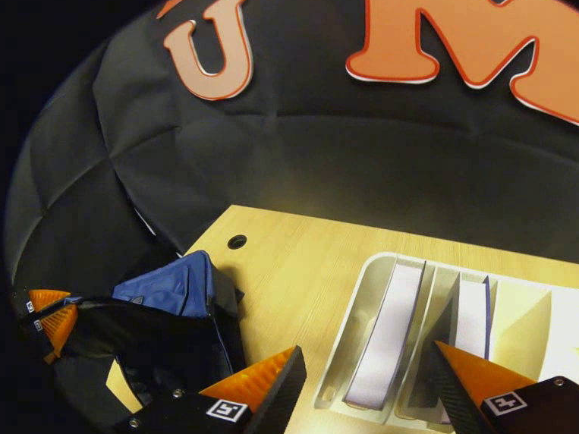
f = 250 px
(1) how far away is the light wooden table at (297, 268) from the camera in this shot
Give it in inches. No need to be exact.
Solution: 20 inches.
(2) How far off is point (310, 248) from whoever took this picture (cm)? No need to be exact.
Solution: 55 centimetres.
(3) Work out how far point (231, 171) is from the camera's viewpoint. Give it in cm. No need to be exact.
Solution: 61 centimetres.
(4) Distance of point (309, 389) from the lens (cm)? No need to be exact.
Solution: 30 centimetres.
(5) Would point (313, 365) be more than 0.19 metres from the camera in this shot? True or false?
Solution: True.
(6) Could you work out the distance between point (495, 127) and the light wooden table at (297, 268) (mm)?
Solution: 467 millimetres.
